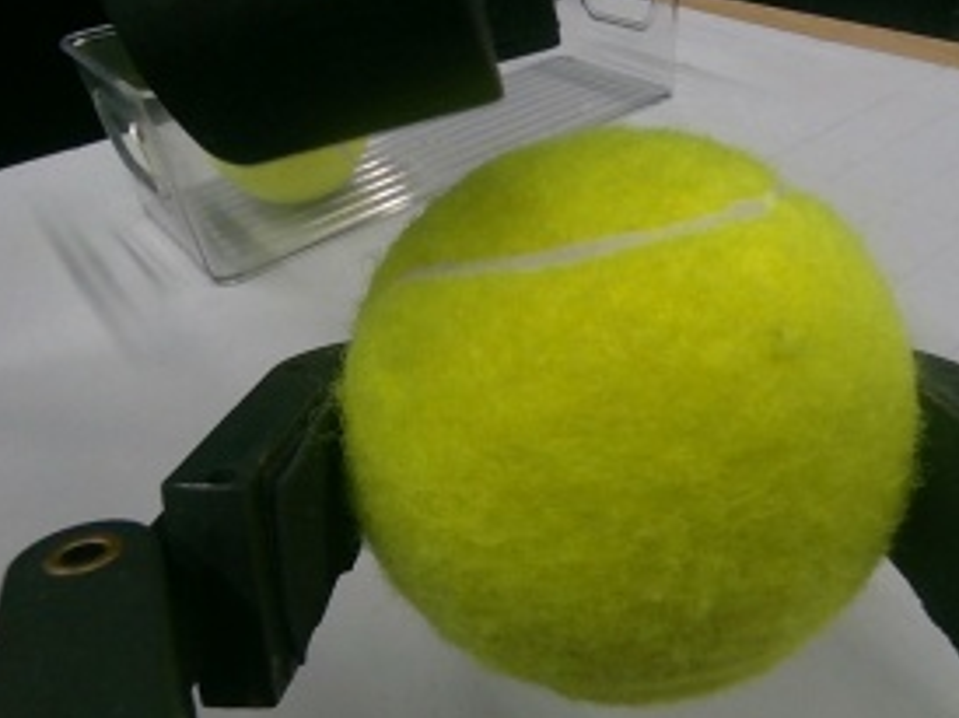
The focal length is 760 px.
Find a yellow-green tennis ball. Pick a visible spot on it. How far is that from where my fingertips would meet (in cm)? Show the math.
Where the fingertips would meet: at (611, 433), depth ~ 11.2 cm
Yellow-green tennis ball: at (631, 401), depth ~ 5.3 cm
Forward = object depth - fingertip depth = 5.3 - 11.2 = -5.9 cm
Right of the fingertips ~ -0.3 cm
Down from the fingertips ~ -0.7 cm
Distance = sqrt(forward**2 + right**2 + down**2) = sqrt((-5.9)**2 + (-0.3)**2 + (-0.7)**2) = 5.9 cm
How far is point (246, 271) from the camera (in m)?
0.28
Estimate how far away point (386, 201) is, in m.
0.31
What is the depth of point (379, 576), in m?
0.18
